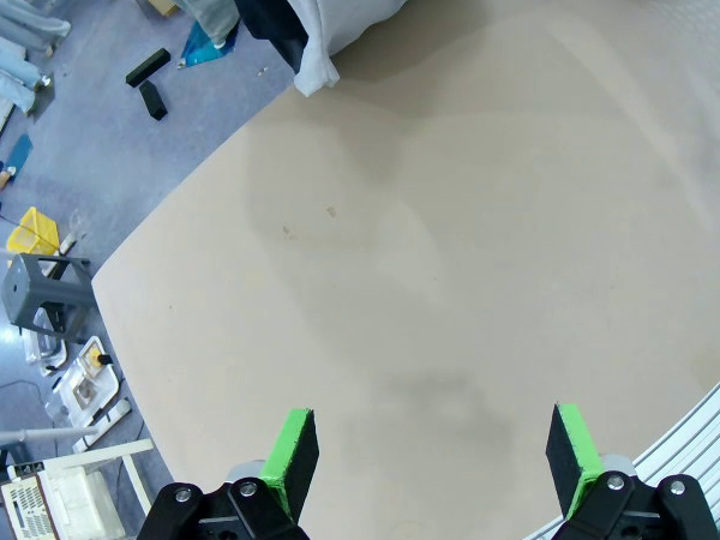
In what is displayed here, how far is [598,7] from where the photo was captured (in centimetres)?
41.8

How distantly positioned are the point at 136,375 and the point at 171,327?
0.317 feet

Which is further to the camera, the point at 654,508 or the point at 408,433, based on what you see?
the point at 408,433

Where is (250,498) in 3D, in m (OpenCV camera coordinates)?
(-0.028, 0.058, 0.097)

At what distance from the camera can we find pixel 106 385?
1.570 meters

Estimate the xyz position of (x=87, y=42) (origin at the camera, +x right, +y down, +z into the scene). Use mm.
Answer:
(-1811, -1520, 2195)

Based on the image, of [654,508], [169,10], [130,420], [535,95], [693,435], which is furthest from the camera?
[169,10]

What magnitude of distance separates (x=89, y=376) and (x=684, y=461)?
6.563ft

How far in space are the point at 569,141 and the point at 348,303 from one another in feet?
0.962

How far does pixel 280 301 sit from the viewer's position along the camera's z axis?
483 millimetres

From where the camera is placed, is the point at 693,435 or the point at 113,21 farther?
the point at 113,21

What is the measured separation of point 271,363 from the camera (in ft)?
1.556

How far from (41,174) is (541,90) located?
272.4 cm

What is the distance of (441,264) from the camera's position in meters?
0.432

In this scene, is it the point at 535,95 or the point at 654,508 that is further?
the point at 535,95

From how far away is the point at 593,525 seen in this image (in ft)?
0.245

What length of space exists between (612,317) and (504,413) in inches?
5.53

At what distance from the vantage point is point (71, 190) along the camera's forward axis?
1936 millimetres

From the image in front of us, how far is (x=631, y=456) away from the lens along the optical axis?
336 mm

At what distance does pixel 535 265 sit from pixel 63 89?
2990 mm

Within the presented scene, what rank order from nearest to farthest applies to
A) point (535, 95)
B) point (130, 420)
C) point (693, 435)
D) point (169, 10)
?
point (693, 435) → point (535, 95) → point (130, 420) → point (169, 10)

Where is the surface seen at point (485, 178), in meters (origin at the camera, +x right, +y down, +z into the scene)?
(0.130, -0.096, 0.432)

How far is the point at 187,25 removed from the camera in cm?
185.8
